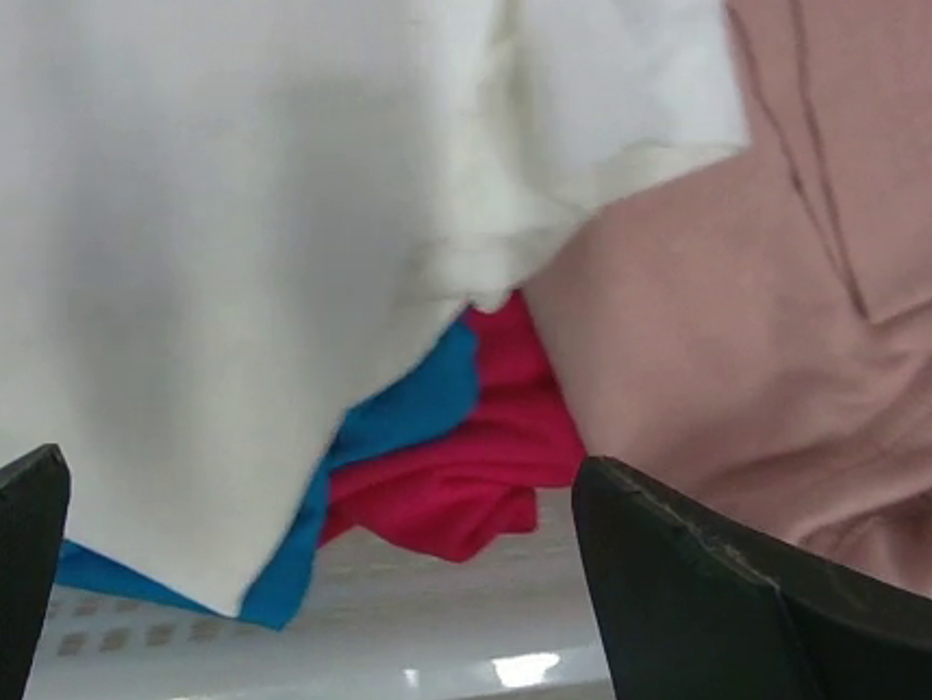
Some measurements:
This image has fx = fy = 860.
To get the salmon pink t-shirt seen at (867, 268) over to the white t-shirt seen at (83, 161), would it have to go right or left in the image?
=> left
To get to the white t-shirt seen at (83, 161), what vertical direction in the photo does the salmon pink t-shirt seen at (867, 268) need to move in?
=> up
